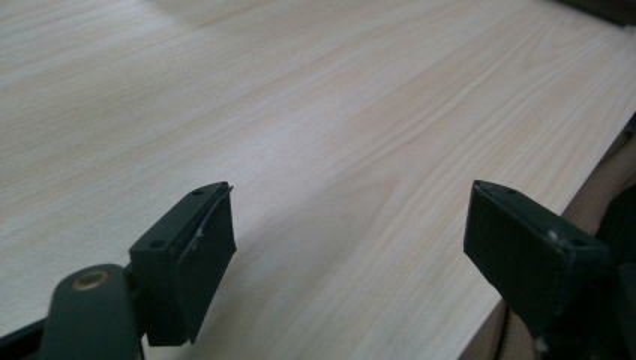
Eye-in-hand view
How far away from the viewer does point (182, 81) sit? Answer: 148 mm
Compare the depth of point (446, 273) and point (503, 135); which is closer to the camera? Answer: point (446, 273)
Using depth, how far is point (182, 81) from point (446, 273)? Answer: 147 mm
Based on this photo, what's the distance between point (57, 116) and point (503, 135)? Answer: 217 mm
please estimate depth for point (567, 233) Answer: 67 mm
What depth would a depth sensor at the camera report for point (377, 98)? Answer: 173 mm
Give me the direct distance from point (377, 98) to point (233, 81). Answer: 74 mm
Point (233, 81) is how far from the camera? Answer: 155 mm
